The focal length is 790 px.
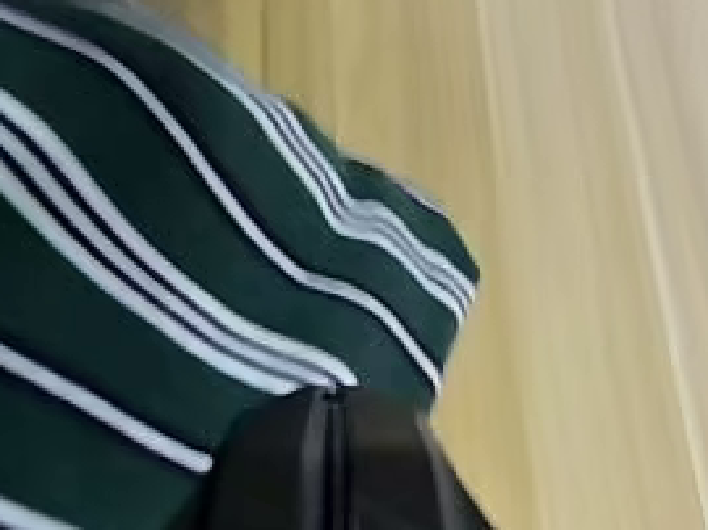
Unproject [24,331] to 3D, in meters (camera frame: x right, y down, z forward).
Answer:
(-0.053, 0.011, 0.124)

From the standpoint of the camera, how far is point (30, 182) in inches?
5.16

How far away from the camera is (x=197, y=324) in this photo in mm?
157

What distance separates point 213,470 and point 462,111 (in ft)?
0.743

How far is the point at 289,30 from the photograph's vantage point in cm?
22.3

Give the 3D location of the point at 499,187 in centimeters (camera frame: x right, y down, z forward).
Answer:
(4.9, -2.6, 28.7)

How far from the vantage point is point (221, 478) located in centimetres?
7.2

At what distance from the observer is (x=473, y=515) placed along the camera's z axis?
71 mm

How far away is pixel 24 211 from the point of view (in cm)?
12.9

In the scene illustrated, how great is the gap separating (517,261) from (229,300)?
143 millimetres

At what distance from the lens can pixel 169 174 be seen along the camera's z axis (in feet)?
0.517

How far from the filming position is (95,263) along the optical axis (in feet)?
0.455

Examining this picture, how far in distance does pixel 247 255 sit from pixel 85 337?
1.83 inches

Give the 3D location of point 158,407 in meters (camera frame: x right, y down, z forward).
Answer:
(-0.037, 0.027, 0.144)

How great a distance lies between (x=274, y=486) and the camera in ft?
0.230

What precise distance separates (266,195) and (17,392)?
0.249 feet
